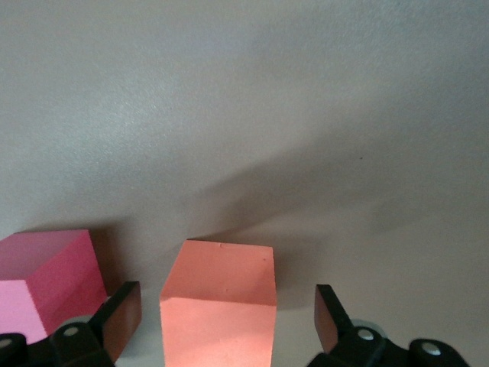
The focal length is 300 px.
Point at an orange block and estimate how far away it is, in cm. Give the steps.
Position in the image: (218, 300)
Endpoints: (160, 303), (276, 303)
Apparent size = 276 - 160 = 116 px
True size ~ 6.2 cm
Distance from the camera = focal length * true size / apparent size = 300 * 6.2 / 116 = 16.0 cm
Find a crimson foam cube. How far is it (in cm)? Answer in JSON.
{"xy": [51, 284], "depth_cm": 17.7}
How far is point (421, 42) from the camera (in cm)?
16.1
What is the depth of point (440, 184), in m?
0.187
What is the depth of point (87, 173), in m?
0.198
